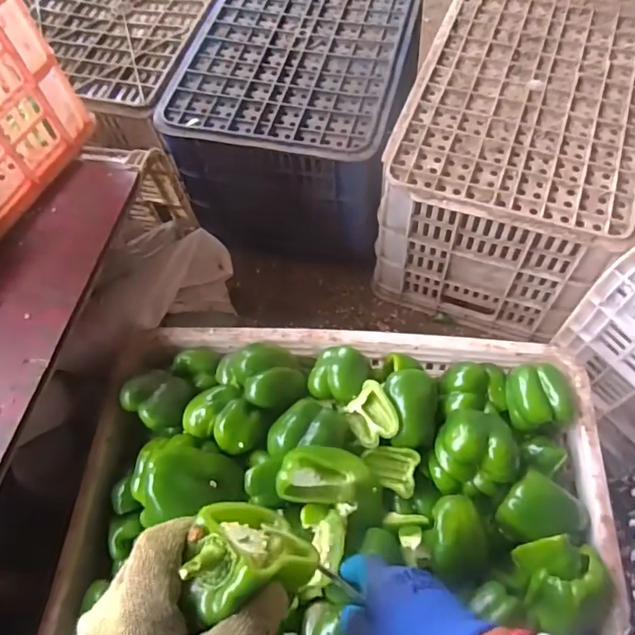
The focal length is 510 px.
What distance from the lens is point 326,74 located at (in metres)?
0.820

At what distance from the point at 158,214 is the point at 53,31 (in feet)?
1.448

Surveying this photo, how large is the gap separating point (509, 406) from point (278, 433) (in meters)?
0.248

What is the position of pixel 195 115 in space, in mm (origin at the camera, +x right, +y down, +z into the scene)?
(-185, -308, 792)

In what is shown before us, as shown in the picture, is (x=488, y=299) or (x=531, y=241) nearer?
(x=531, y=241)

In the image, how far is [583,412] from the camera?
1.725 ft

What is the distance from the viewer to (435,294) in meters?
0.872

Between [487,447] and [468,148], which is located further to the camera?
[468,148]

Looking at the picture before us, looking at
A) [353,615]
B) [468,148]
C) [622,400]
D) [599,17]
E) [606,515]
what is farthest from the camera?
[599,17]

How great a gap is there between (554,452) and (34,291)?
0.569 m

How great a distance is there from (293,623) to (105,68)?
2.878ft

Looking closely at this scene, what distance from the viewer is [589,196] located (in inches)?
25.80

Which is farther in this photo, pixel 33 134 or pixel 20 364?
pixel 33 134

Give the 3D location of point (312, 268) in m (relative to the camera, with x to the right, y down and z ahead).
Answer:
(-0.008, -0.093, 0.982)

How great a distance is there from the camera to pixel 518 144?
0.702 m

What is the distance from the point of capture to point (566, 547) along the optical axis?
0.459 m

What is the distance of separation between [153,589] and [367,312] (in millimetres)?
683

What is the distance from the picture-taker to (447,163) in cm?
70.1

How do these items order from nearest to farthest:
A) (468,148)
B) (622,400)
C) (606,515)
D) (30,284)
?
(606,515) < (30,284) < (622,400) < (468,148)

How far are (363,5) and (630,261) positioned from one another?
2.106ft

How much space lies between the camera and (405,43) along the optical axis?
0.815 metres

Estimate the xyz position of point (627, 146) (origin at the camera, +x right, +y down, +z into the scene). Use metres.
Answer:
(0.430, -0.236, 0.689)

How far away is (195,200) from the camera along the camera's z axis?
931 mm
